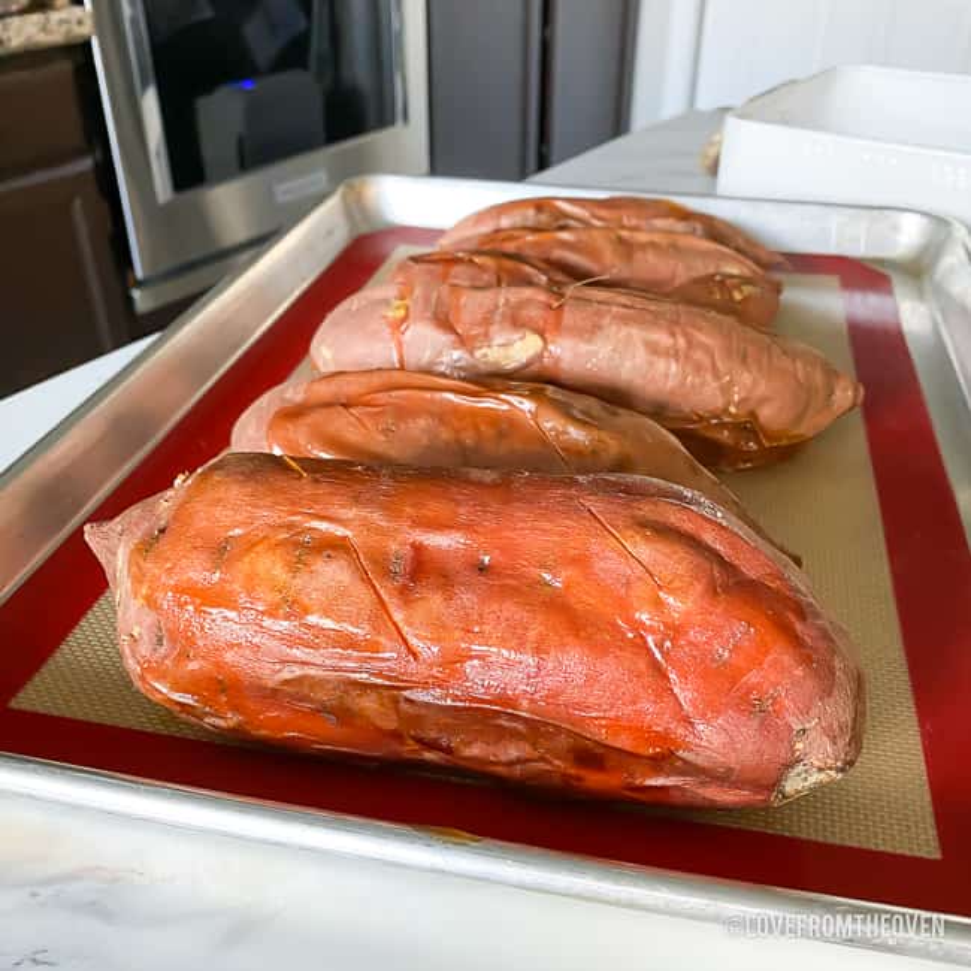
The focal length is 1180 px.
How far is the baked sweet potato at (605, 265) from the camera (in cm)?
49.3
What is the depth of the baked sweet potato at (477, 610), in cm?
29.4
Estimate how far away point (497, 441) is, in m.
0.38
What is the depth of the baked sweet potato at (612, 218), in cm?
53.6
